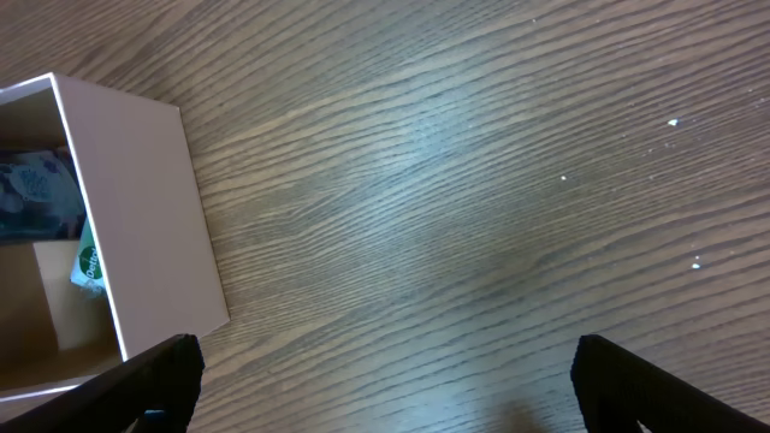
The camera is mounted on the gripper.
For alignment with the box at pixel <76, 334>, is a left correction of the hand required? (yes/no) Yes
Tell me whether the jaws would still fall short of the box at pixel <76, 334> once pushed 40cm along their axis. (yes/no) No
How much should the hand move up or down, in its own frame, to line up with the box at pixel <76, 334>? Down by 18.1cm
